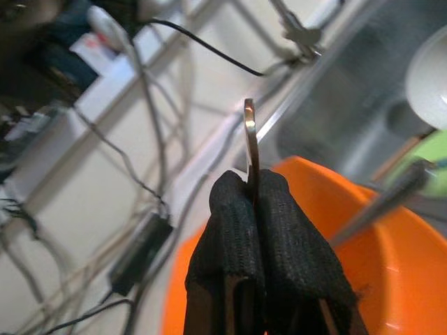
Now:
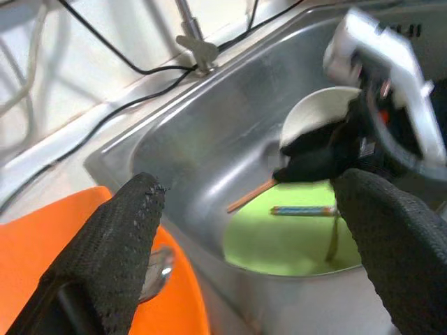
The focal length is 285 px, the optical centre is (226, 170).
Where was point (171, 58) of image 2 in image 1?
[274, 56]
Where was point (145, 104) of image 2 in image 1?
[262, 105]
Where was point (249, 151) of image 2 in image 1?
[376, 119]
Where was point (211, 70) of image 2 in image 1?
[316, 53]
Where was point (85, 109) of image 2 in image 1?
[217, 123]
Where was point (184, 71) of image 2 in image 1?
[288, 64]
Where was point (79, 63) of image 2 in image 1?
[206, 87]
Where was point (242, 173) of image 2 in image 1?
[375, 142]
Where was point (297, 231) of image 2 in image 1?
out of view
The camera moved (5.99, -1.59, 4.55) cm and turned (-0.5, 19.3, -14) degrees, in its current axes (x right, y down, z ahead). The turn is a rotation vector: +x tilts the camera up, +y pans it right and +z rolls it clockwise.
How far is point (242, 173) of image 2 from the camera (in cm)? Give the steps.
Match in image 1: (375, 142)
Lens distortion: small
With the camera's turn undone = (375, 142) rotated by (0.5, -19.3, 14) degrees = (271, 165)
Shift in x = 271 - 242 = 29 px
Pixels from centre = 271 - 226 = 45 px
Depth = (focal length * move right - pixels from centre * move ahead) / shift = (285 * 5.99 - 45 * 4.55) / 29 = (1707.15 - 204.75) / 29 = 1502.4 / 29 = 51.8 cm
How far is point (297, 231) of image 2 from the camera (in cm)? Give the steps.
Match in image 1: out of view, so can't triangulate
Depth ≈ 38.4 cm
